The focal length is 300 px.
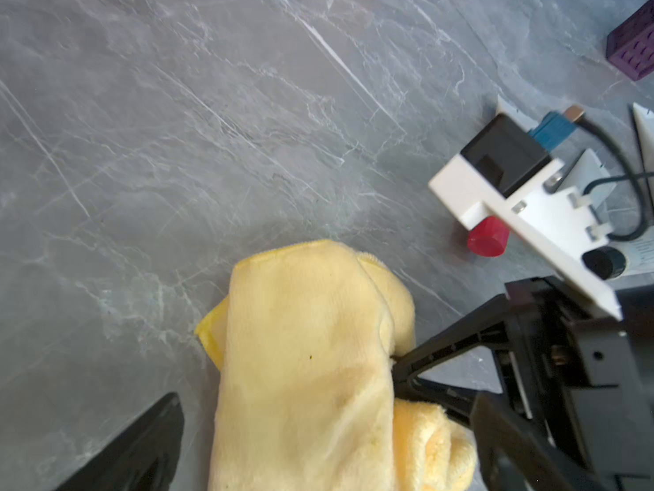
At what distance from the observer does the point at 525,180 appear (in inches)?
5.15

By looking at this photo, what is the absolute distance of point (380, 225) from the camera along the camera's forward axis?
0.23 metres

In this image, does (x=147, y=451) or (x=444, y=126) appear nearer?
(x=147, y=451)

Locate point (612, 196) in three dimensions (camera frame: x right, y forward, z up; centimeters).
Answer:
(31.6, 32.0, 5.2)

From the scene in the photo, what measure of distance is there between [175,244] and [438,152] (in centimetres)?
22.4

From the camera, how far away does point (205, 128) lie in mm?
209

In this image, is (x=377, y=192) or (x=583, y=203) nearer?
(x=583, y=203)

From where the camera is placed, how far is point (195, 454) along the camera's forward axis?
0.16 metres

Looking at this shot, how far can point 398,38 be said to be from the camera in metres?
0.29

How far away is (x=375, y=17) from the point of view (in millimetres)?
287

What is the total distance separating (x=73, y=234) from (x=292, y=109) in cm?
16.3

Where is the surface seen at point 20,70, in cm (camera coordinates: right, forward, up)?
(-19.1, 18.6, 10.2)

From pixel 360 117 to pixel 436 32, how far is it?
15.1cm

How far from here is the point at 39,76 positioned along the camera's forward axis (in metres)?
0.19

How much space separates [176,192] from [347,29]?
0.21 m

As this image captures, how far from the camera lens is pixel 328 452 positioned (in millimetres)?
136

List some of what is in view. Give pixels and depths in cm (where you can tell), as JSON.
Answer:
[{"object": "red cap", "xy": [486, 238]}, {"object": "cloth", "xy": [306, 371], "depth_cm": 14.9}, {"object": "black cap", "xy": [602, 262]}]
